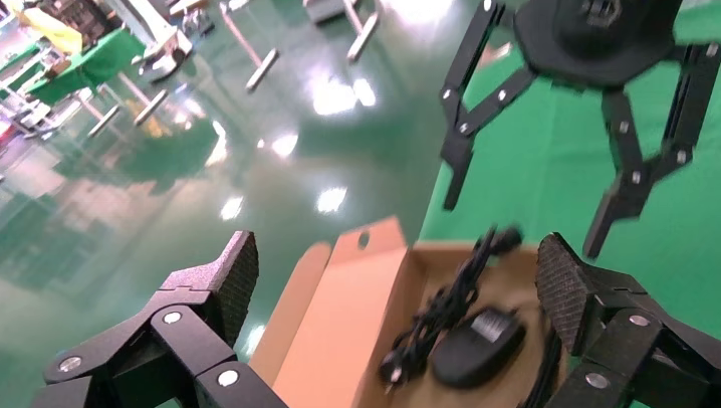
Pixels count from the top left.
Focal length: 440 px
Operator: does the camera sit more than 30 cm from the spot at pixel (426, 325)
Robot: Yep.
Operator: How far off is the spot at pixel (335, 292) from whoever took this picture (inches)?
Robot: 22.1
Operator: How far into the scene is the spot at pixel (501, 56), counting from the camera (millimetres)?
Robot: 738
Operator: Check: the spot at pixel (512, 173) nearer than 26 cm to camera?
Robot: Nope.
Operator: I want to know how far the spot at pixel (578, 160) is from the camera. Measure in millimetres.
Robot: 532
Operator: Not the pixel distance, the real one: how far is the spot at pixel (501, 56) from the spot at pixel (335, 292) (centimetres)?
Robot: 48.4
